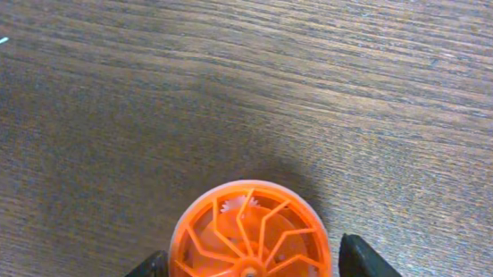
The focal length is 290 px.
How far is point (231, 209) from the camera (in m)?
0.09
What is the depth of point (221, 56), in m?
0.12
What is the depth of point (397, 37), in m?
0.12
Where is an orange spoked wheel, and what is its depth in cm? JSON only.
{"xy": [251, 256], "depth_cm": 8.3}
